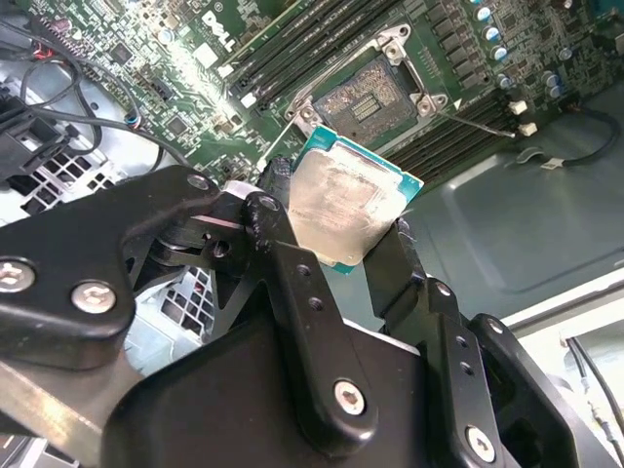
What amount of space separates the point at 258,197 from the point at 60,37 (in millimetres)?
236

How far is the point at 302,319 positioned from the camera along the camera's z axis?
2.89 inches

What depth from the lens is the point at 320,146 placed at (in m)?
0.14

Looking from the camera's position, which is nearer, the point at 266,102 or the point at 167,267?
the point at 167,267

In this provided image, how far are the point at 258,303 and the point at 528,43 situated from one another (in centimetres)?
26.8

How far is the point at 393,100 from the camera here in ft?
0.90

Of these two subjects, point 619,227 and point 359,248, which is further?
point 619,227

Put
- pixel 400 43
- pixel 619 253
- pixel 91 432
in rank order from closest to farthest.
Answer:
pixel 91 432 → pixel 619 253 → pixel 400 43

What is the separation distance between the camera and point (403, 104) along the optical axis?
0.28m

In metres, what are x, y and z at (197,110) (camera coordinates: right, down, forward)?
(-0.083, -0.089, 0.284)

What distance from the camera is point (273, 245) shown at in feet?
0.30

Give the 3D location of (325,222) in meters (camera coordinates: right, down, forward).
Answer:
(0.006, -0.004, 0.145)

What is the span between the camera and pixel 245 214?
113 millimetres

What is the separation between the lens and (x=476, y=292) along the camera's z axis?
0.23 meters

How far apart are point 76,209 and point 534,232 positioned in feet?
0.80

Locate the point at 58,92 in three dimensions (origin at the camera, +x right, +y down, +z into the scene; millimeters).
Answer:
(-181, -101, 275)

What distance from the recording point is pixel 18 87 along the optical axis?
10.47 inches

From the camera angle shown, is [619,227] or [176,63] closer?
[619,227]

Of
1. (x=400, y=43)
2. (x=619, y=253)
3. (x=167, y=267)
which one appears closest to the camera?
(x=167, y=267)

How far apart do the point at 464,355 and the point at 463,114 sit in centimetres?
23.7

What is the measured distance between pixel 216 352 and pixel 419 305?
0.222ft

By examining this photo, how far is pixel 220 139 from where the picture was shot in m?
0.30

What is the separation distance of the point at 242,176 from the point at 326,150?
0.596 feet
